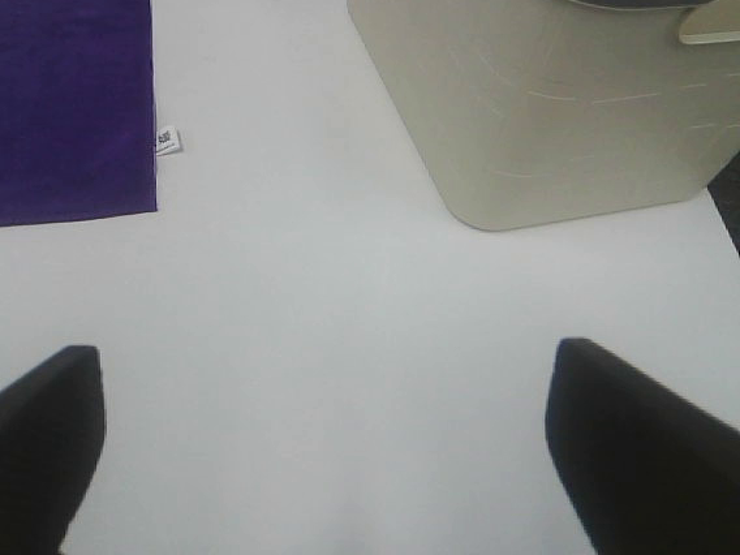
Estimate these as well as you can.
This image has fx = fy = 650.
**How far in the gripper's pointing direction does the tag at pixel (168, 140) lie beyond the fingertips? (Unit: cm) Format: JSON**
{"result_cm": 37.8}

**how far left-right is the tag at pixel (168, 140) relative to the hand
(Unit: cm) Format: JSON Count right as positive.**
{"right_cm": -10.8}

